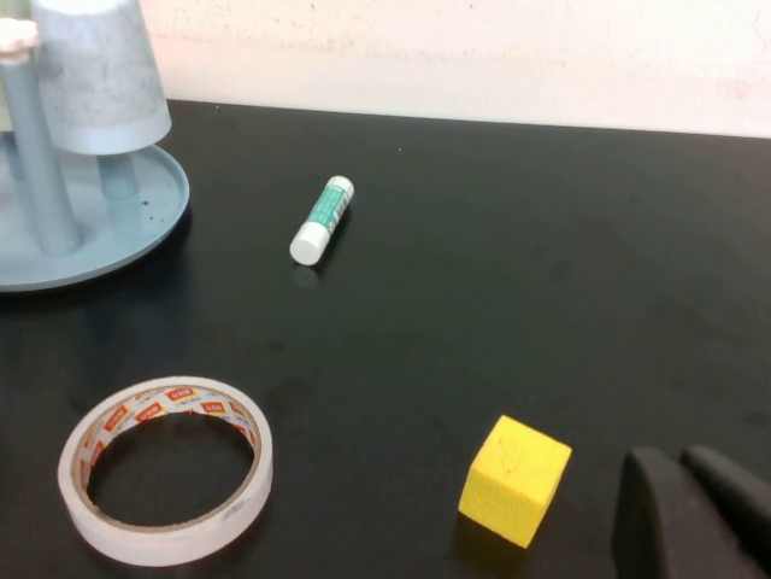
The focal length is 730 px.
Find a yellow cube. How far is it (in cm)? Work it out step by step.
Position in the image: (515, 481)
Edge pixels: (488, 530), (537, 431)
Size in pixels = √((537 - 488)² + (530 - 431)²) = 110 px
Physical size ≈ 5.3 cm
Depth = focal length × physical size / size in pixels = 730 × 5.3 / 110 = 35.2 cm
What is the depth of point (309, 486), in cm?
36.4
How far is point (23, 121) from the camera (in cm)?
41.7
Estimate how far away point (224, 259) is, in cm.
49.2
